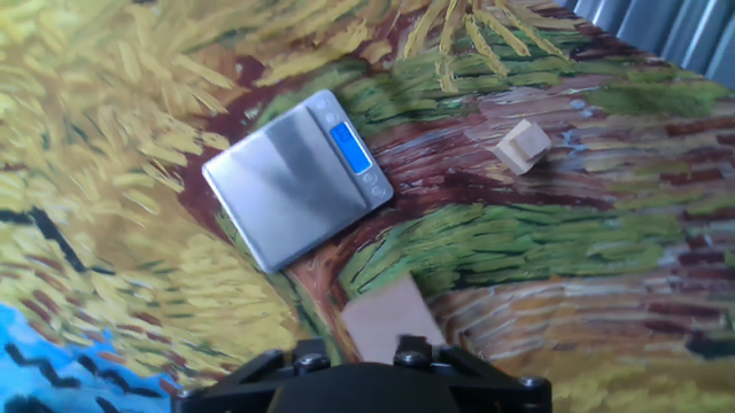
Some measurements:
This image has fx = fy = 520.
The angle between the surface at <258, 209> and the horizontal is 0°.
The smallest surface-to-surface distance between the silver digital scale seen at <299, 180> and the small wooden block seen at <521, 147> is 85 mm.
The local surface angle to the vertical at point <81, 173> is 90°.
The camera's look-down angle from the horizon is 86°.
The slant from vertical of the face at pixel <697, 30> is 88°.
